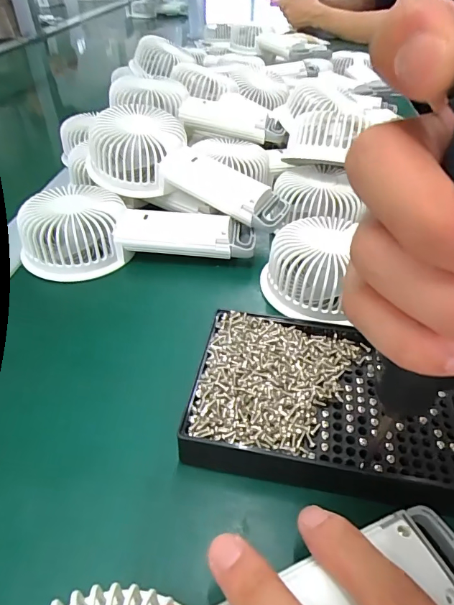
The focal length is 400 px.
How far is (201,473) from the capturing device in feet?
0.644

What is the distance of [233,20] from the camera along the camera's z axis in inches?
81.67

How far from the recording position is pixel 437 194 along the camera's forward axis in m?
0.095

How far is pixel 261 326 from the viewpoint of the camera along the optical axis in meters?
0.237

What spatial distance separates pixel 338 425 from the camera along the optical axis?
7.83 inches

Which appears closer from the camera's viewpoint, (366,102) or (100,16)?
(366,102)

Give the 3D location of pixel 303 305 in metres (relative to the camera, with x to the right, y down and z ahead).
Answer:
(0.051, 0.002, 0.267)

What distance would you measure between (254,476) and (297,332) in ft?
0.276

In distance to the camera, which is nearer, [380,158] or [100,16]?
[380,158]

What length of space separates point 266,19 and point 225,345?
1164mm

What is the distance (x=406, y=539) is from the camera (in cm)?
15.0

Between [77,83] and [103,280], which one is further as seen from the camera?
[77,83]

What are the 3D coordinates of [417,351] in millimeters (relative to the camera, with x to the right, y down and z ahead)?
(54, 14, 114)

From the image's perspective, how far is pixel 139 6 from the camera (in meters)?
1.193

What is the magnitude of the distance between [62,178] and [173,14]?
1.159 m

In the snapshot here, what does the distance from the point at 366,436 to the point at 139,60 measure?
52.2 centimetres

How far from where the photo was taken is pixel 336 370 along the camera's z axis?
8.71 inches

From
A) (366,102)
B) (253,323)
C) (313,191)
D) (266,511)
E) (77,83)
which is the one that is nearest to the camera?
(266,511)

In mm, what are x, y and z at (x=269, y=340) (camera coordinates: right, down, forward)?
(24, 22, 228)

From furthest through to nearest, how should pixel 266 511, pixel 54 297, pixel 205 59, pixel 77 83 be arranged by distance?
pixel 77 83 → pixel 205 59 → pixel 54 297 → pixel 266 511

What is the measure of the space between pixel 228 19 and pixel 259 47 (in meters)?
1.759

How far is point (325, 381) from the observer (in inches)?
8.47

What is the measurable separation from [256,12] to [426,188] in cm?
123.7
